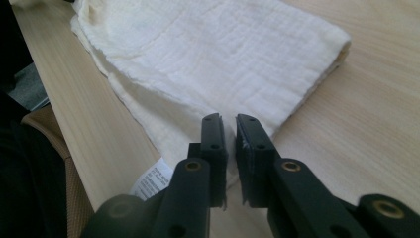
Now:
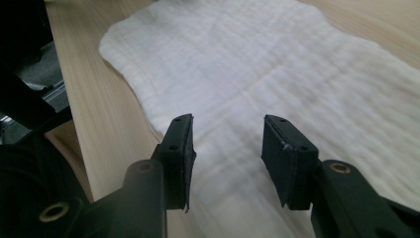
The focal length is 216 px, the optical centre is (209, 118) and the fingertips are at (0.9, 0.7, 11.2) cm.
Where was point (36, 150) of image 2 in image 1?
[14, 130]
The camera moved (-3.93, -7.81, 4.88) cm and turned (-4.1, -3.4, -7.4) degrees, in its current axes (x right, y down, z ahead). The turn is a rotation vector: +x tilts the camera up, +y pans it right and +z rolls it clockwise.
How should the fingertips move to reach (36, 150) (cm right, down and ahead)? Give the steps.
In image 1: (14, 130)
Lens distortion: small
With the camera's turn undone = (14, 130) rotated by (4.1, 3.4, 7.4) degrees = (37, 91)
Parallax in y = 91 - 150 = -59 px
Pixels from centre = 91 - 118 = -27 px
Depth = (focal length × move down - pixels from centre × move ahead) / parallax = (216 × (-7.81) - (-27) × 4.88) / (-59) = (-1686.96 - (-131.76)) / (-59) = -1555.2 / (-59) = 26.4 cm
Right of the camera ≈ -21.4 cm
Down from the camera ≈ 3.9 cm
Offset = (right, down, depth) - fingertips = (-21.4, 3.9, 26.4) - (0.9, 0.7, 11.2) = (-22.3, 3.2, 15.2) cm
Between the fingers? no
